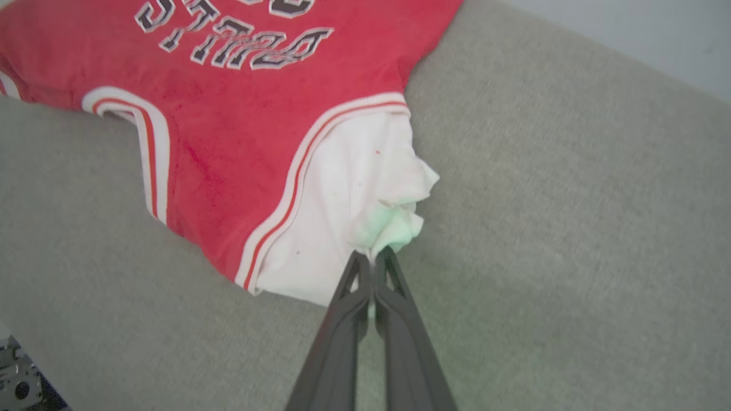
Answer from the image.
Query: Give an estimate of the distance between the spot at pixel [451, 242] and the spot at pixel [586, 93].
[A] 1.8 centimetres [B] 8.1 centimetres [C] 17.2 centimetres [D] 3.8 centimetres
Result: [C]
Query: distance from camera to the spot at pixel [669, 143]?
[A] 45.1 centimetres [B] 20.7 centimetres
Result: [B]
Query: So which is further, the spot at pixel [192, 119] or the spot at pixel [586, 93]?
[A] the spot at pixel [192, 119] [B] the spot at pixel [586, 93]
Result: [B]
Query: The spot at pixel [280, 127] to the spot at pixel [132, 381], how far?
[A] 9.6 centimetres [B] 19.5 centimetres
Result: [B]
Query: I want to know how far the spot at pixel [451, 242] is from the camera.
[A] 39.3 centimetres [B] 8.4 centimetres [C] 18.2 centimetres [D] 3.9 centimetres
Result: [C]
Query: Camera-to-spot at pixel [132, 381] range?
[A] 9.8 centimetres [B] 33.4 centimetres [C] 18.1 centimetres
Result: [C]
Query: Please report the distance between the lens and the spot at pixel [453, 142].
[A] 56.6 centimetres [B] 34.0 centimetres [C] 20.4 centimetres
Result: [C]
